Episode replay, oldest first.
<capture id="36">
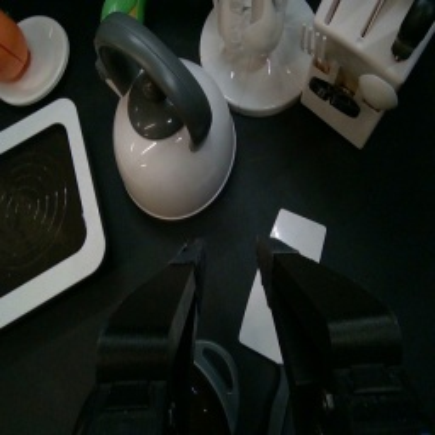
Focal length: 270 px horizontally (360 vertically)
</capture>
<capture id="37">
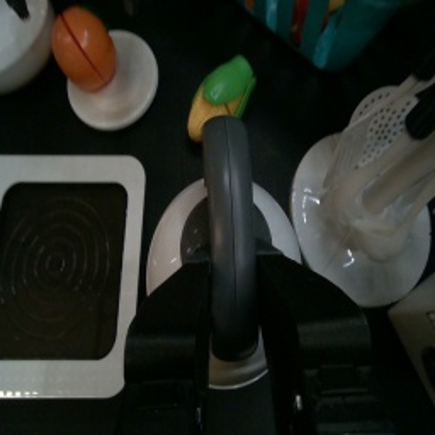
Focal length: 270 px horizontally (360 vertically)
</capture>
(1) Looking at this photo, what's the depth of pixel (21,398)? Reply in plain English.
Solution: Close to 222 millimeters.
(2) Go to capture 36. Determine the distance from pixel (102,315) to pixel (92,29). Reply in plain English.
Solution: roughly 266 millimeters
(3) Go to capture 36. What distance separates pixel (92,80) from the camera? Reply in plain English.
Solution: 314 millimeters.
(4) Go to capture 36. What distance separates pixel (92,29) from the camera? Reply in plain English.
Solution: It's about 335 millimeters away.
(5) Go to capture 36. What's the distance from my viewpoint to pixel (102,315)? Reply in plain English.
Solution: About 250 millimeters from the camera.
